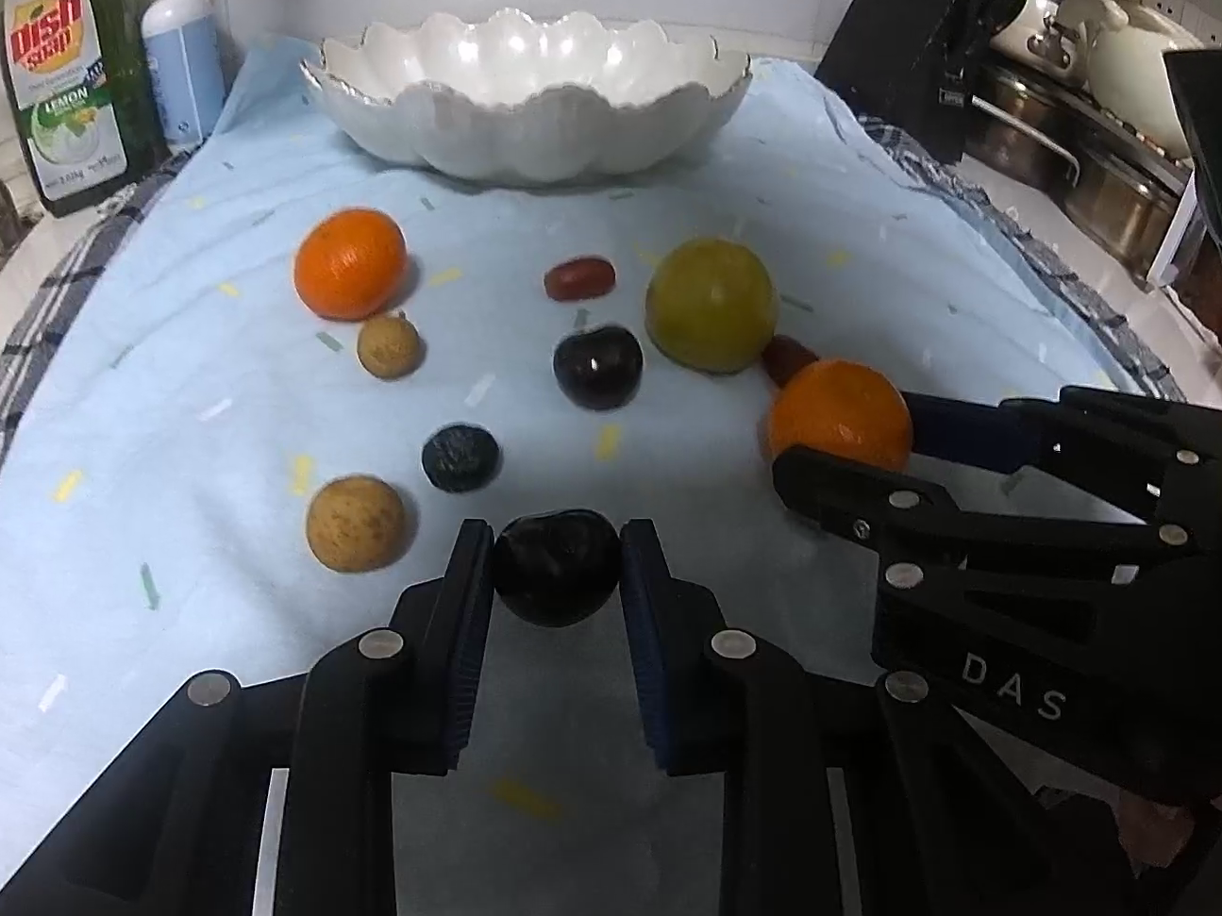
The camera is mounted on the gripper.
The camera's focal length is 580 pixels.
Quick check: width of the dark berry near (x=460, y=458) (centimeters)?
~2.3 cm
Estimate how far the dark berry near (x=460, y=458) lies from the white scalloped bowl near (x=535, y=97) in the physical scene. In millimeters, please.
~159 mm
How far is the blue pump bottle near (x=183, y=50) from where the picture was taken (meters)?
~0.304 m
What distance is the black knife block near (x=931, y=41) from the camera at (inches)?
~13.9 in
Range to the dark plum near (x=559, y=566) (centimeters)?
~11.3 cm
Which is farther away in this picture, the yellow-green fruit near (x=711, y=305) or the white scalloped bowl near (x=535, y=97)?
the white scalloped bowl
